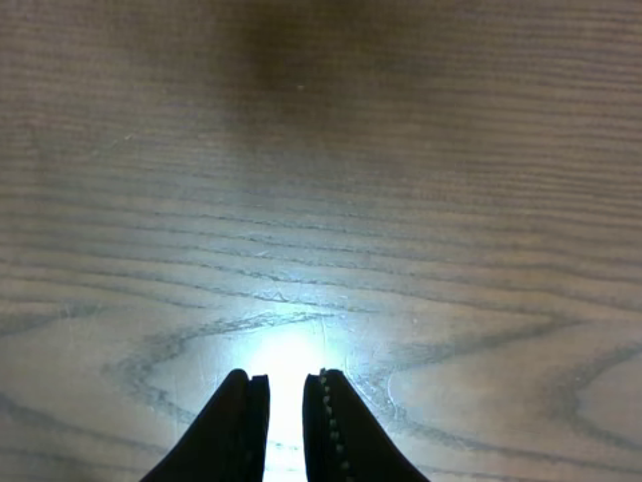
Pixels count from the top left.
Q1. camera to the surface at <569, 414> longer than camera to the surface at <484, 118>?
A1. Yes.

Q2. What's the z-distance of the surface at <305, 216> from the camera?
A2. 18.8 cm.

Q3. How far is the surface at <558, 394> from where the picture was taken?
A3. 22.0 cm.

